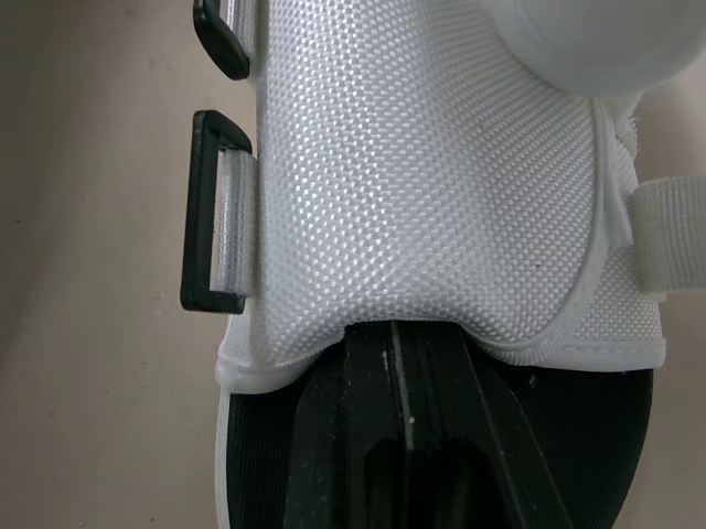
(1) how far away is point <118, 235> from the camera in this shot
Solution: approx. 0.120 m
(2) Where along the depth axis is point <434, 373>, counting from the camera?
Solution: approx. 0.059 m
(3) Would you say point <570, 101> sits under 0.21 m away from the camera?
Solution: yes
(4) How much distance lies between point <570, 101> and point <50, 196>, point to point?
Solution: approx. 0.138 m
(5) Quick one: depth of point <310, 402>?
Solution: approx. 0.061 m
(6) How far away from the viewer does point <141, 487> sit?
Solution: approx. 0.096 m
